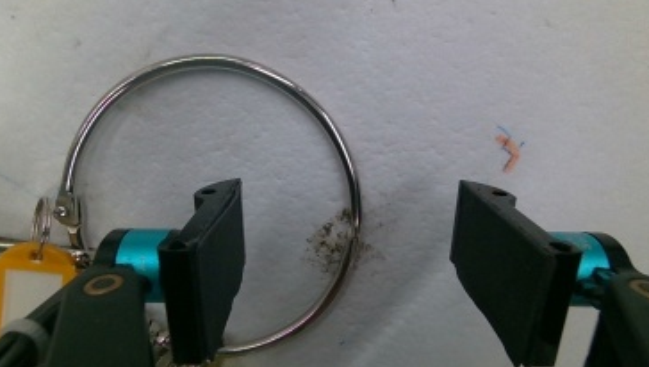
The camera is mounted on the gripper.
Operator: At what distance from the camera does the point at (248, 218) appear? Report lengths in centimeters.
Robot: That's 11.4 centimeters.
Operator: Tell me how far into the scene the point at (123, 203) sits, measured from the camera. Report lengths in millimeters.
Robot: Somewhere near 112 millimeters.
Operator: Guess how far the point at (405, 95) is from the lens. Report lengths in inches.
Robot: 4.3 inches.
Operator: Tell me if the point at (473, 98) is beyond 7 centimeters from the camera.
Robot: yes
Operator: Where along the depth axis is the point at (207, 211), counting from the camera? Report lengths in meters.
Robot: Approximately 0.076 meters.
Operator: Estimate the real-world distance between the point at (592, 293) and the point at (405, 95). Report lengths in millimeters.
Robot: 64 millimeters or so.
